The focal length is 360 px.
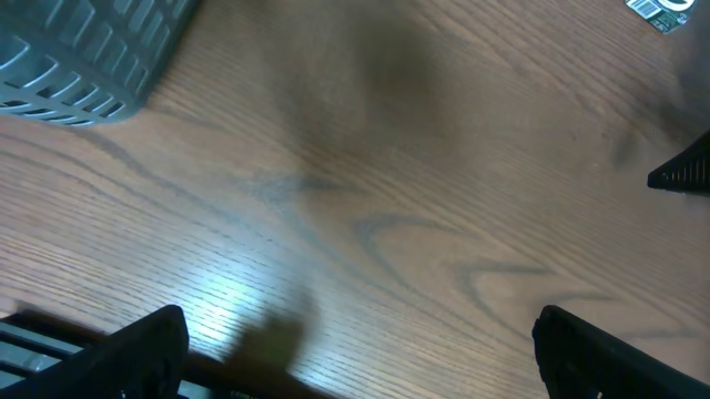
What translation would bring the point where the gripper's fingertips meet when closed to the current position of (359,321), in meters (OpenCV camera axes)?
(0.003, 0.081, 0.244)

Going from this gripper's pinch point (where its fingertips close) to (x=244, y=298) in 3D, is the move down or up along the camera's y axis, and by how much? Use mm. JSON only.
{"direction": "down", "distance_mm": 55}

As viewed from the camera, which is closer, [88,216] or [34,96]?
[34,96]

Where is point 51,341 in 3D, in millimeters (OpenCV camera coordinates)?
(-241, 112, 281)

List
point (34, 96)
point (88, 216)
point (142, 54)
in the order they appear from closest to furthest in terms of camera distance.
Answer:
point (34, 96) → point (142, 54) → point (88, 216)

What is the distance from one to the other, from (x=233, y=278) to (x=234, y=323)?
0.039 m

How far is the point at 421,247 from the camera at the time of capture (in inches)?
13.85

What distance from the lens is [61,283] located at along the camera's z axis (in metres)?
0.298

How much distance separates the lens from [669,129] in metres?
0.408

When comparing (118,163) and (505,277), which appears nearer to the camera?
(118,163)

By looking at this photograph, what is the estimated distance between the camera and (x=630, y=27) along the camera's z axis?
0.405 meters

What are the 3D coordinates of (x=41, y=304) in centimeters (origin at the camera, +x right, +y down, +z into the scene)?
(-26.1, 8.6, 29.5)

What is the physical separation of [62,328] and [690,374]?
63.0cm

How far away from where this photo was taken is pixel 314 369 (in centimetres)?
33.0

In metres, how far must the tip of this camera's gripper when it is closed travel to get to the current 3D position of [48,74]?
0.200

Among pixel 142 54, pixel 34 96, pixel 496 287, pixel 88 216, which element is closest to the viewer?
pixel 34 96

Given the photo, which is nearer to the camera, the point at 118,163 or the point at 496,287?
the point at 118,163

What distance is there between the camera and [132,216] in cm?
30.9

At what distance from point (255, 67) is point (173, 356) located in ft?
0.973

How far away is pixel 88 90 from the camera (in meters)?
0.218

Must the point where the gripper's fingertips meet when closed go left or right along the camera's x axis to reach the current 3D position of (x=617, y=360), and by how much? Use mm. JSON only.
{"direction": "right", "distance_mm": 49}

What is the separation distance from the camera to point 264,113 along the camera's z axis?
332 millimetres

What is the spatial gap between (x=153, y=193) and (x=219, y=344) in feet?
0.475

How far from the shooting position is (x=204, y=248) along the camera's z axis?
31.8cm

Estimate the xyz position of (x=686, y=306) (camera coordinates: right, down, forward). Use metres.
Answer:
(0.370, 0.120, 0.401)

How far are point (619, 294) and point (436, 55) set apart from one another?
323 mm

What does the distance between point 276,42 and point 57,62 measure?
193 mm
